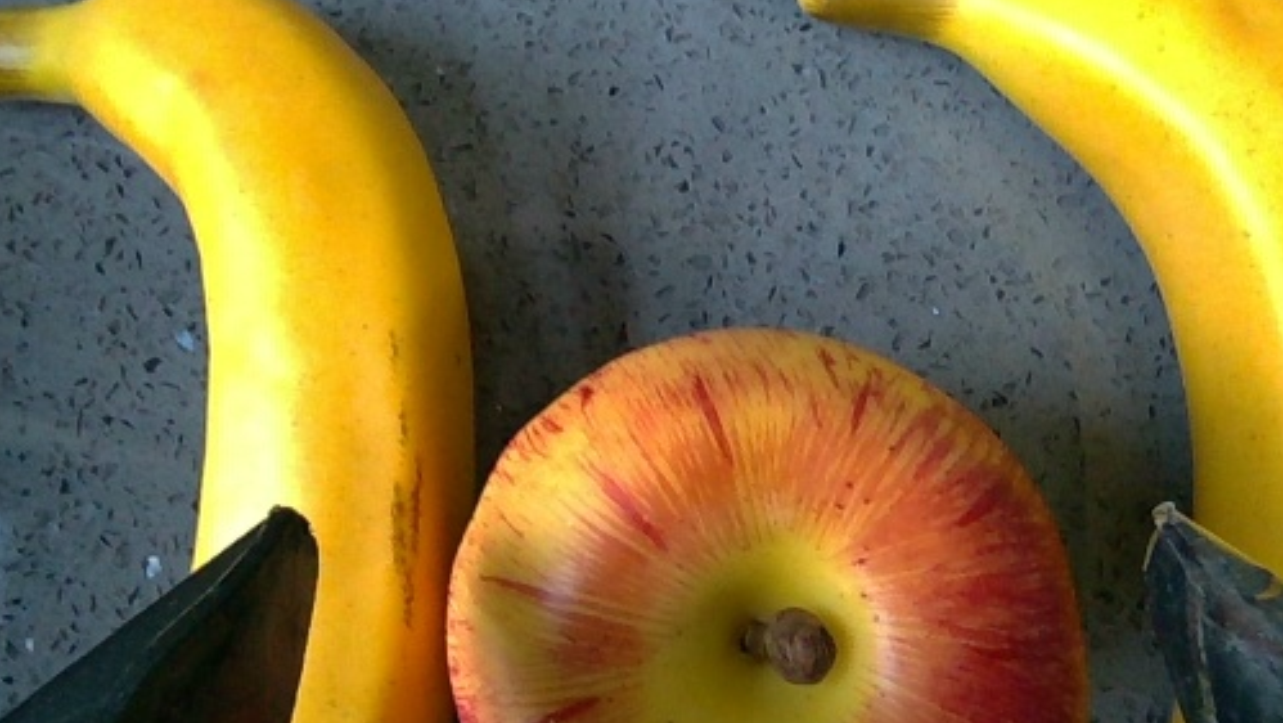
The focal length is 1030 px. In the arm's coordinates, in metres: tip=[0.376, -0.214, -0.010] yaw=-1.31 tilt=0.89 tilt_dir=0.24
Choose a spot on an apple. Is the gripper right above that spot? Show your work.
Apple: pixel (770, 649)
Spot straight below the gripper: (715, 549)
Offset right in the picture ≈ 0.006 m
Offset up in the picture ≈ -0.009 m
Picture right, in the arm's axes = (cos(yaw), sin(yaw)) = (cos(-1.31), sin(-1.31)) = (0.258, -0.966)
Picture up, in the arm's axes = (-sin(yaw), cos(yaw)) = (0.966, 0.258)
Move = offset right · picture right + offset up · picture up = 0.006 · (0.258, -0.966) + (-0.009) · (0.966, 0.258) = (-0.007, -0.008) m
New position = tip + move = (0.376, -0.214) + (-0.007, -0.008) = (0.369, -0.222) m
Distance to move = √((-0.007)² + (-0.008)²) = 0.011 m
Lined up (within 0.02 m)? 0.011 < 0.02, so yes
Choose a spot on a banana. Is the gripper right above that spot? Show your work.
Banana: pixel (289, 155)
Spot straight below the gripper: (715, 549)
Offset right in the picture ≈ -0.058 m
Offset up in the picture ≈ 0.059 m
Picture right, in the arm's axes = (cos(yaw), sin(yaw)) = (cos(-1.31), sin(-1.31)) = (0.258, -0.966)
Picture up, in the arm's axes = (-sin(yaw), cos(yaw)) = (0.966, 0.258)
Move = offset right · picture right + offset up · picture up = -0.058 · (0.258, -0.966) + 0.059 · (0.966, 0.258) = (0.042, 0.071) m
New position = tip + move = (0.376, -0.214) + (0.042, 0.071) = (0.418, -0.143) m
Distance to move = √(0.042² + 0.071²) = 0.082 m
Lined up (within 0.02 m)? 0.082 ≥ 0.02, so no
